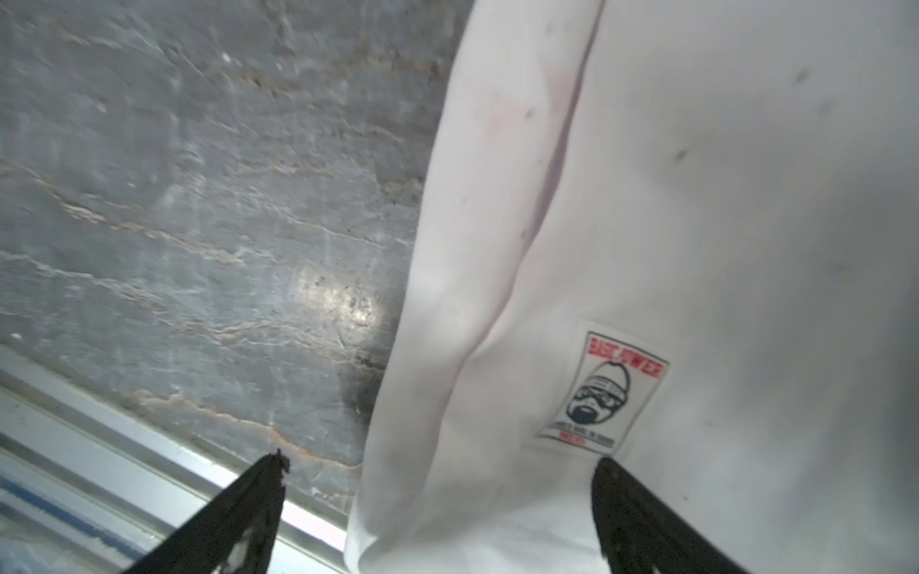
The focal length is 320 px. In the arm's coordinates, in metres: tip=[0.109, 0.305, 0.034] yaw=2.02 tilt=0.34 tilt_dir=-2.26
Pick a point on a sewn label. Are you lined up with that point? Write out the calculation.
Sewn label: pixel (620, 369)
Where the gripper would land: (447, 422)
Gap right in the picture ≈ 0.056 m
Gap up in the picture ≈ 0.024 m
Picture right, in the arm's axes = (cos(yaw), sin(yaw)) = (cos(2.02), sin(2.02)) = (-0.434, 0.901)
Picture up, in the arm's axes = (-sin(yaw), cos(yaw)) = (-0.901, -0.434)
Move = gap right · picture right + gap up · picture up = 0.056 · (-0.434, 0.901) + 0.024 · (-0.901, -0.434) = (-0.046, 0.040) m
Goal = tip + move = (0.109, 0.305) + (-0.046, 0.040) = (0.063, 0.345) m
Length of the move = √((-0.046)² + 0.040²) = 0.061 m
Lined up (within 0.02 m)? 0.061 ≥ 0.02, so no
